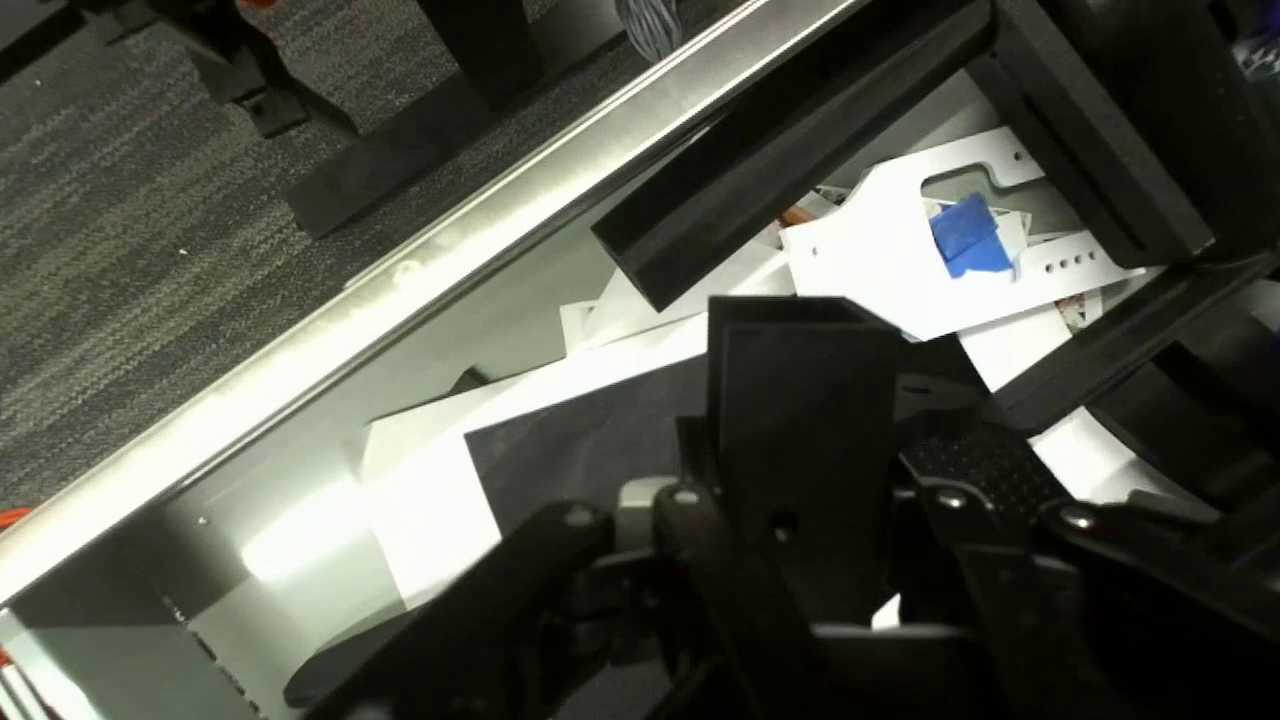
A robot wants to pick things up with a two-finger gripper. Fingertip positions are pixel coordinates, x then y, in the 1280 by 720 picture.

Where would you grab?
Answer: [[1090, 193], [1167, 128]]

